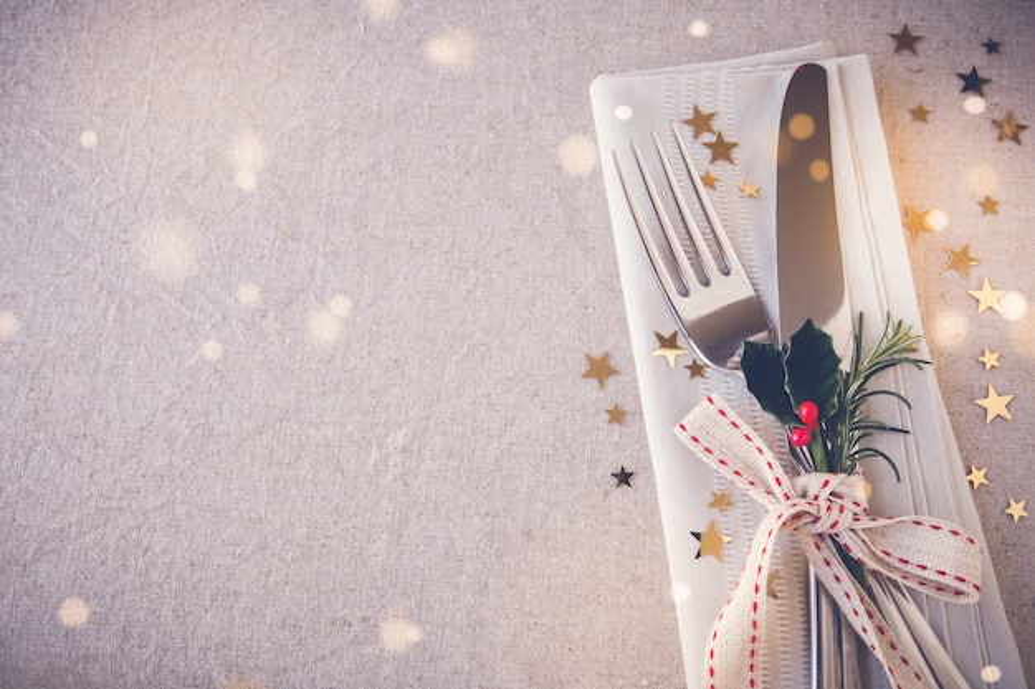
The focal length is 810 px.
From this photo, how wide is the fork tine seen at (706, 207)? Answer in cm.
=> roughly 0.4cm
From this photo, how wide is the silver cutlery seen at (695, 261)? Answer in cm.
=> roughly 2.7cm
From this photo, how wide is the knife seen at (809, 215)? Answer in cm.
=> roughly 1.9cm
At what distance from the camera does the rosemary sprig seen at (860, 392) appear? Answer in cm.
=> 26.8cm from the camera.
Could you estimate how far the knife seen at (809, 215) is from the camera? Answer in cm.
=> 27.3cm.
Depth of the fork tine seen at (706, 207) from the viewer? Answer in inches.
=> Its depth is about 11.1in.
